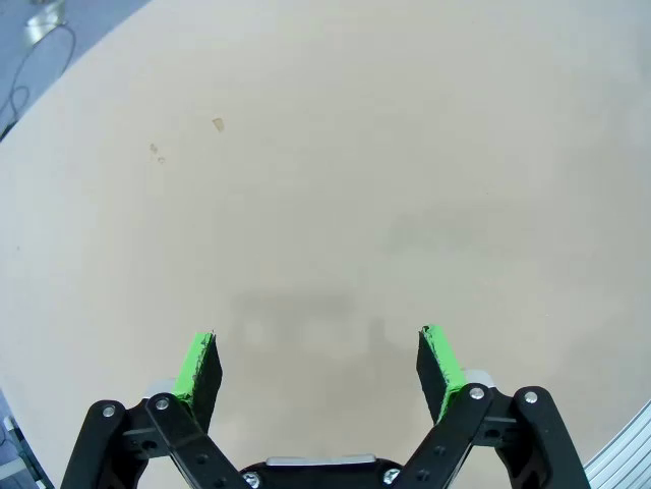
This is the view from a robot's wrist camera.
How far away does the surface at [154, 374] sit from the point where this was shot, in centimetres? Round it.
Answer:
about 26 centimetres
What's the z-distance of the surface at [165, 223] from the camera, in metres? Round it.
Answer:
about 0.27 metres
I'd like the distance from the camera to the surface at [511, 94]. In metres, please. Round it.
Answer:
about 0.25 metres
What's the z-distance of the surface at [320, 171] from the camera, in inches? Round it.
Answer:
about 10 inches
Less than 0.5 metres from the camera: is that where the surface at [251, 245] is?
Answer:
yes
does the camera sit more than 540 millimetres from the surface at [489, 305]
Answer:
no
